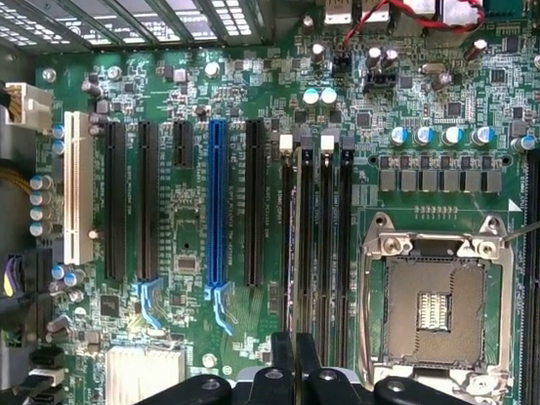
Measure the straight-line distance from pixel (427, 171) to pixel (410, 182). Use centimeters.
1.0 cm
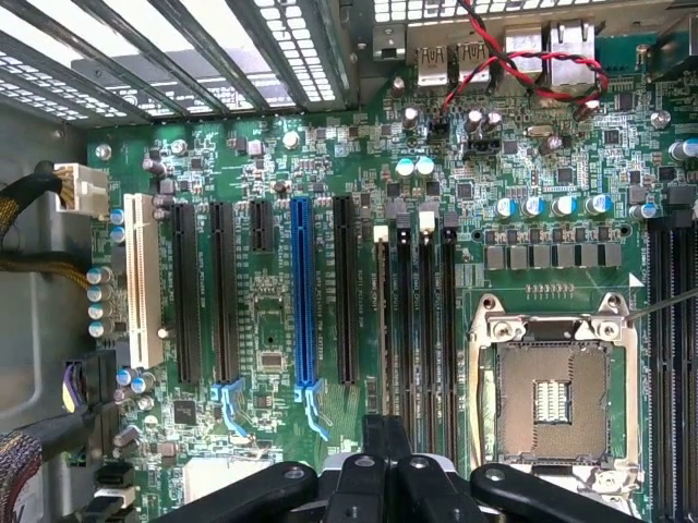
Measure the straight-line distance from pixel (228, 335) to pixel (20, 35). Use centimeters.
13.8 cm
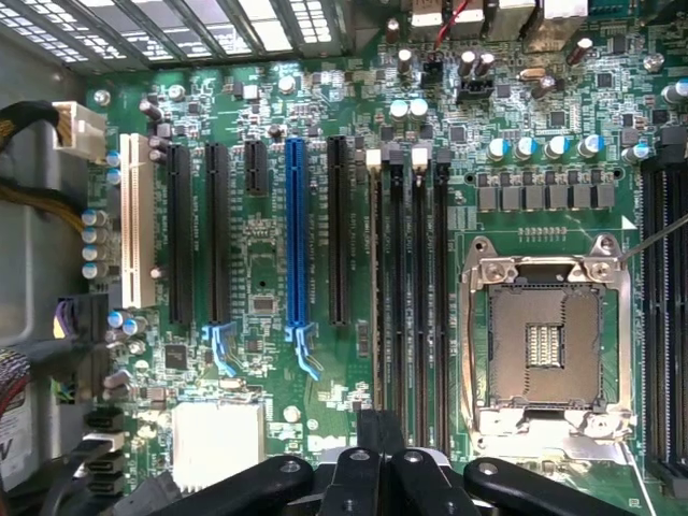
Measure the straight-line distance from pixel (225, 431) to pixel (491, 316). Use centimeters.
14.0 cm
